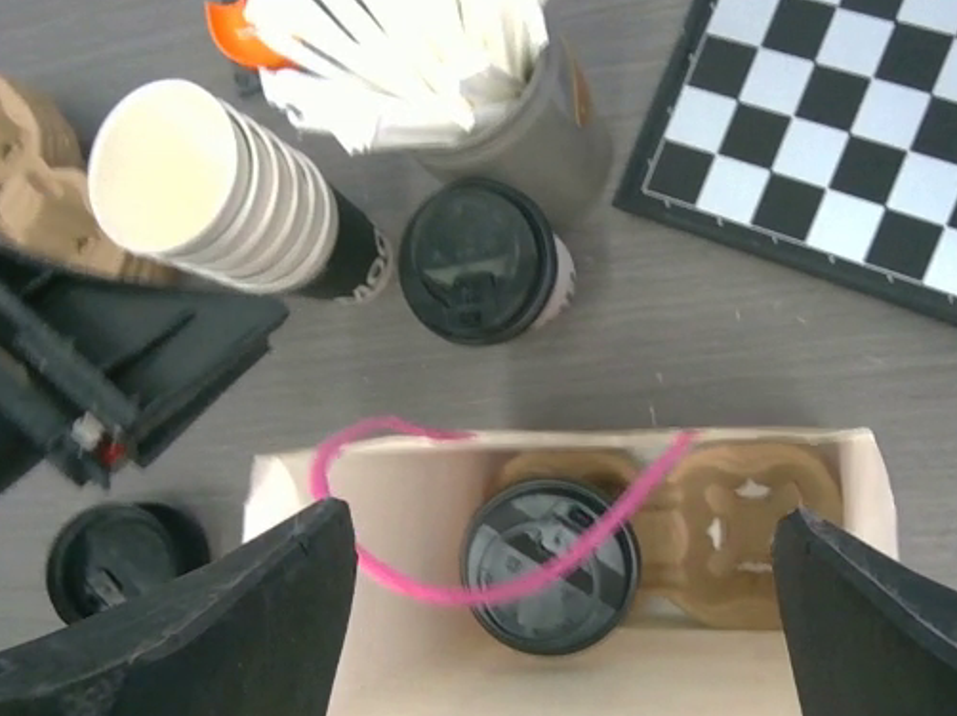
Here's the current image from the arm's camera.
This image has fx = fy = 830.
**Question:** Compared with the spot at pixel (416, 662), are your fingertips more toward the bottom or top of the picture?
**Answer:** top

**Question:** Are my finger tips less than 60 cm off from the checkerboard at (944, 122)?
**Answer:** yep

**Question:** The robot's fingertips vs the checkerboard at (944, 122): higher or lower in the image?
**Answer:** lower

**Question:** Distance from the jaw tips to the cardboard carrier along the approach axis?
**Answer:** approx. 4.6 cm

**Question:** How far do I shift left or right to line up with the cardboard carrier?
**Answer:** right 3.6 cm

